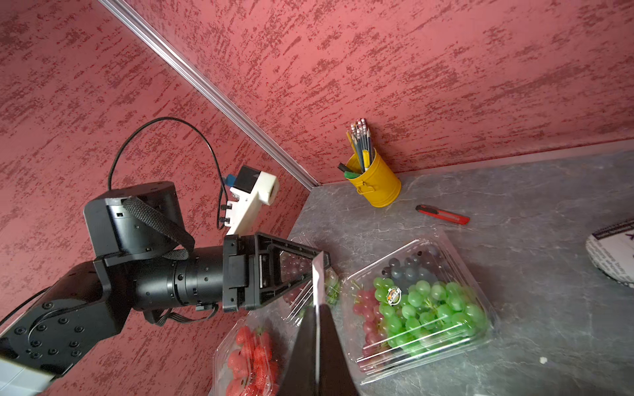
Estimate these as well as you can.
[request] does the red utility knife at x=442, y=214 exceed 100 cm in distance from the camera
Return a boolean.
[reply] false
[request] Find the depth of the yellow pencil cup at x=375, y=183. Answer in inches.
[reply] 20 in from the camera.
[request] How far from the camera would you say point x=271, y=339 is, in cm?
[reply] 58 cm, roughly.
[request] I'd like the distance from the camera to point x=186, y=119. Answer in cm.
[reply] That's 66 cm.
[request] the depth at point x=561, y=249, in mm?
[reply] The camera is 293 mm from point x=561, y=249.
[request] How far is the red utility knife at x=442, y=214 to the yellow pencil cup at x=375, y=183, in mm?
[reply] 148 mm
